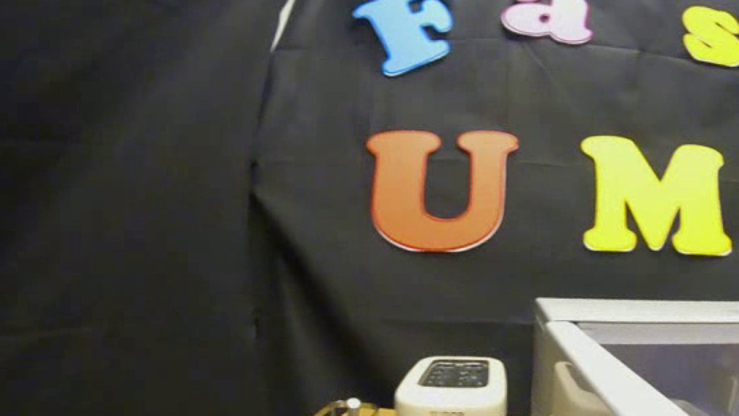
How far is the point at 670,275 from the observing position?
26.69 inches

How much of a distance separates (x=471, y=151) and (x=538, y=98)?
8.20 inches

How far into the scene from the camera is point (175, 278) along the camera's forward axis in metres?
0.700

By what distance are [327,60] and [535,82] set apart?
0.474 m

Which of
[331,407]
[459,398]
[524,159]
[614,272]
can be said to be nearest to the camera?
[459,398]

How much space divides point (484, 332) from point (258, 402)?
1.629ft

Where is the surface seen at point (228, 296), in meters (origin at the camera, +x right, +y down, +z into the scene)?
(-0.280, 0.174, 0.786)

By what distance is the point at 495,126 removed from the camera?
0.865 meters

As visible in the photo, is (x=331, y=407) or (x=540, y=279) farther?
(x=540, y=279)

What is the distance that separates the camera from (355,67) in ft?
3.143

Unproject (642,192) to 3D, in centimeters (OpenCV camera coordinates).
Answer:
(54.1, -6.2, 74.2)

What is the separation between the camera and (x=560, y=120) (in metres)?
0.835

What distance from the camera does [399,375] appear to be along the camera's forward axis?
77.6 centimetres

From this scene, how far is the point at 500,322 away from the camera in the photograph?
74.7cm

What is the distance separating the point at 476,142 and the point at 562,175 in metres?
0.192

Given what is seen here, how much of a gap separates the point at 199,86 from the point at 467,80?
56.3cm

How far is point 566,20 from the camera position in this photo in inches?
35.09

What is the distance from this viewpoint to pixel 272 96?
0.941 meters

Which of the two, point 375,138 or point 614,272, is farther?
point 375,138

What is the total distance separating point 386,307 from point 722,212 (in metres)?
0.742

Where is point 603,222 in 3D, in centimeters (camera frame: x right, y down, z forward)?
(45.5, 1.5, 75.1)

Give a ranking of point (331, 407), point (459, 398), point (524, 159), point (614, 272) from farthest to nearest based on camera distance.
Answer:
point (524, 159) > point (614, 272) > point (331, 407) > point (459, 398)

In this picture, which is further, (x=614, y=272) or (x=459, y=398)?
(x=614, y=272)
